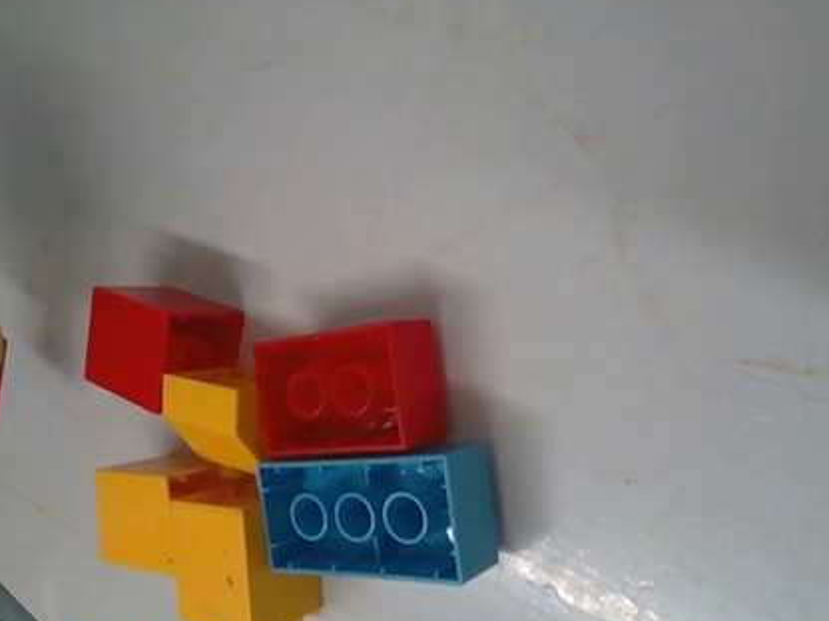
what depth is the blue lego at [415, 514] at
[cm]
19.5 cm, roughly.
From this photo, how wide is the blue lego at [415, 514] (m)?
I'd put it at 0.030 m.
